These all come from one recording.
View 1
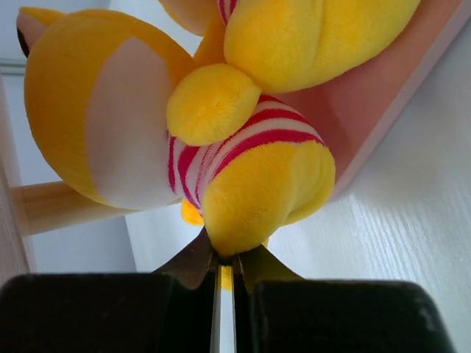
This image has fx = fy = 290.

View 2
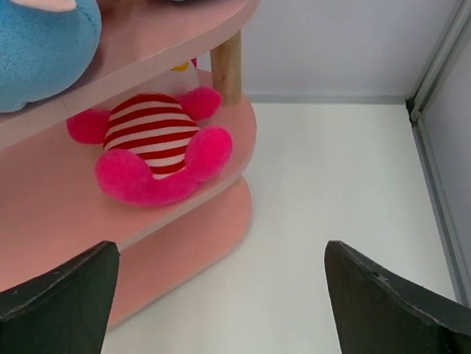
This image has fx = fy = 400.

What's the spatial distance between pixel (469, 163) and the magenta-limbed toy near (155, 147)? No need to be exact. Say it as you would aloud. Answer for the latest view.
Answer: four hundred forty-two millimetres
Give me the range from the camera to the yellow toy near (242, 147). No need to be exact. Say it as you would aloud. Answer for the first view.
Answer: ninety-seven millimetres
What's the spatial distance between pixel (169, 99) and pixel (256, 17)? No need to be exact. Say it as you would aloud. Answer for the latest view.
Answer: three hundred four millimetres
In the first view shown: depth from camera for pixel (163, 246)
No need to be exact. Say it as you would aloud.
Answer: five hundred four millimetres
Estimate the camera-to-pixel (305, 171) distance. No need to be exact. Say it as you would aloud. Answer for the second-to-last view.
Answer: one hundred two millimetres
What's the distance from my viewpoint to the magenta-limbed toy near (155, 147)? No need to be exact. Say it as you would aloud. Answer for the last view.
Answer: three hundred twenty-five millimetres
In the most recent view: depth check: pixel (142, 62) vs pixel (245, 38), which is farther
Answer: pixel (245, 38)
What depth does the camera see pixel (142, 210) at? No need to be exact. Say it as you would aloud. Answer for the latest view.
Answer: three hundred fifty-nine millimetres
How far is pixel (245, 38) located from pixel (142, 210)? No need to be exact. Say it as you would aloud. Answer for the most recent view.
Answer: three hundred sixty-eight millimetres
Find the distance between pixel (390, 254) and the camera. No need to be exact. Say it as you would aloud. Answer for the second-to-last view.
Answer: one hundred seventy-six millimetres
